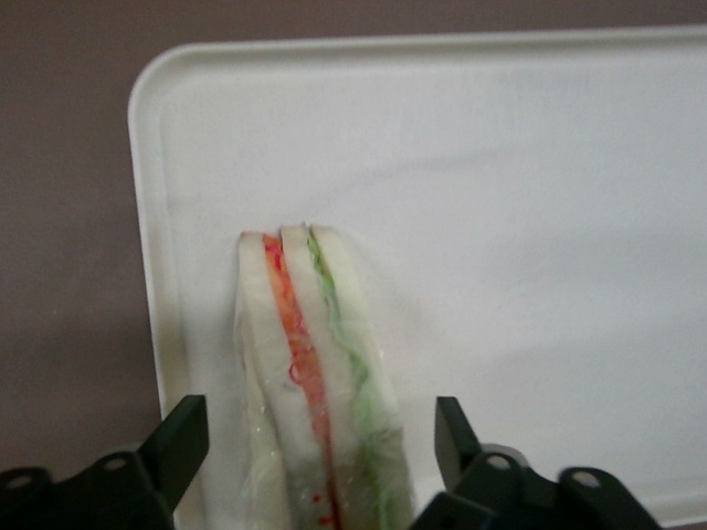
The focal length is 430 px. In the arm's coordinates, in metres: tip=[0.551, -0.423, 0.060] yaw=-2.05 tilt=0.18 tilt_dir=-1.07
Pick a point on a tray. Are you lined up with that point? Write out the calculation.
Tray: at (509, 181)
Spot straight below the gripper: (324, 407)
Gap right in the image: about 0.101 m
Gap up in the image: about 0.098 m
Image right, in the arm's axes = (cos(yaw), sin(yaw)) = (cos(-2.05), sin(-2.05)) = (-0.461, -0.887)
Image up, in the arm's axes = (-sin(yaw), cos(yaw)) = (0.887, -0.461)
Move = gap right * image right + gap up * image up = 0.101 * (-0.461, -0.887) + 0.098 * (0.887, -0.461) = (0.040, -0.135) m
Goal = tip + move = (0.551, -0.423) + (0.040, -0.135) = (0.591, -0.558) m
Length of the move = sqrt(0.040^2 + (-0.135)^2) = 0.141 m
Lined up (within 0.02 m)? 0.141 >= 0.02, so no
